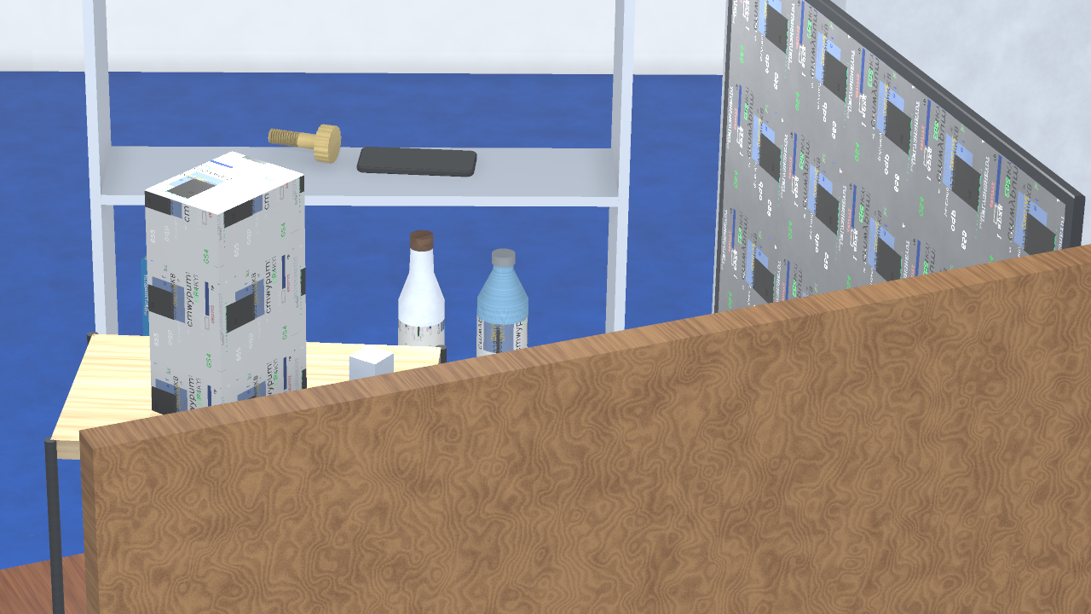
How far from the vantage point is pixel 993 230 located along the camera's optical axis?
2162mm

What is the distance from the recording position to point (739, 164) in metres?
2.554

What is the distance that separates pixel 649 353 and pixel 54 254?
3.247 m

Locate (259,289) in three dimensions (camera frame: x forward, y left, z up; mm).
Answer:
(2222, 192, 12)

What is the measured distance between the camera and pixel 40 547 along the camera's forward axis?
397.7cm

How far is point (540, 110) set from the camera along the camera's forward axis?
530.8cm

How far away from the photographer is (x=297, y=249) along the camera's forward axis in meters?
2.245

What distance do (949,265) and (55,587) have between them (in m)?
0.646

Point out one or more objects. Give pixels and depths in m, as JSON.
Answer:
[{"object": "cube", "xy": [370, 362], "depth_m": 2.292}]

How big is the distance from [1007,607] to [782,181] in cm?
75.8

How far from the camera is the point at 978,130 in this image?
7.104ft

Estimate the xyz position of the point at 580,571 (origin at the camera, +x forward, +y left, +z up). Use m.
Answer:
(1.636, -0.017, -0.131)

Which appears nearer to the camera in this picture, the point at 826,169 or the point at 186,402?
the point at 186,402

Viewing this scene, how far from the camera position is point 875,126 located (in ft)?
7.584

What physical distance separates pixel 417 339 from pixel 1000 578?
254.5 centimetres

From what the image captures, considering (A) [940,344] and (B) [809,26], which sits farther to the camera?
(B) [809,26]

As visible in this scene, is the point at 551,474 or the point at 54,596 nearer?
the point at 551,474

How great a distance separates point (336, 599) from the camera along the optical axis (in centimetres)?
157.9
